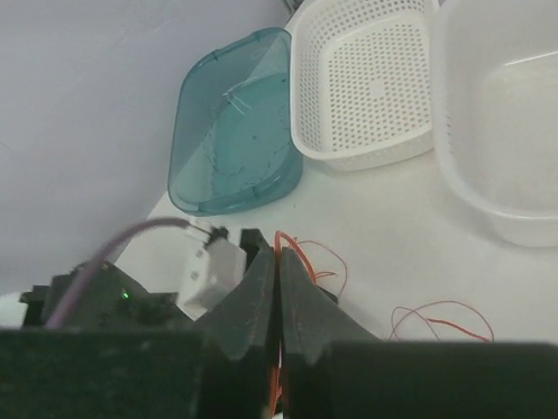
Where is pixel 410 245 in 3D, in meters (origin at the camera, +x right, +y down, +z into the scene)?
(0.177, 0.049, 0.592)

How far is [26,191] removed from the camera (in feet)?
2.474

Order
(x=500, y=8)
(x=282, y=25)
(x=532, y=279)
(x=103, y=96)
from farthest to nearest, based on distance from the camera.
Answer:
(x=282, y=25) → (x=103, y=96) → (x=500, y=8) → (x=532, y=279)

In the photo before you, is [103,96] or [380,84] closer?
[380,84]

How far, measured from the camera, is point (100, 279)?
33.8 centimetres

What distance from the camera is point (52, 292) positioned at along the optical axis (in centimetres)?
35.2

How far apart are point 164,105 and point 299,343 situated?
872 millimetres

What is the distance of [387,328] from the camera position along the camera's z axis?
0.557m

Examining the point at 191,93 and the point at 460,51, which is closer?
the point at 460,51

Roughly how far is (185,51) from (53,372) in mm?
911

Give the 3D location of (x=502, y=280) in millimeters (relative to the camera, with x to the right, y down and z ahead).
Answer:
(266, 84, 518)

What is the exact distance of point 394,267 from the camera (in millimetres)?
588

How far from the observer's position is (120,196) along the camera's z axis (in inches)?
34.95

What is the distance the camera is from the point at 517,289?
1.663 ft

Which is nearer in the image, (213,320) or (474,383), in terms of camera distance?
(474,383)

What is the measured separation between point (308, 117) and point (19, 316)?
0.488 metres

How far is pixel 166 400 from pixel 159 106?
899 mm

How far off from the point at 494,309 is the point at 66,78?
729 millimetres

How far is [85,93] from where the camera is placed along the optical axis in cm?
76.1

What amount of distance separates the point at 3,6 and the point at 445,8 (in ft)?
2.029

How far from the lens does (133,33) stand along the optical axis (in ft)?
2.556

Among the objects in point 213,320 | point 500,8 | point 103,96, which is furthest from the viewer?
point 103,96

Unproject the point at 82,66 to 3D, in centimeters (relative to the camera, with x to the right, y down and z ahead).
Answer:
(-33.5, -24.3, 74.1)
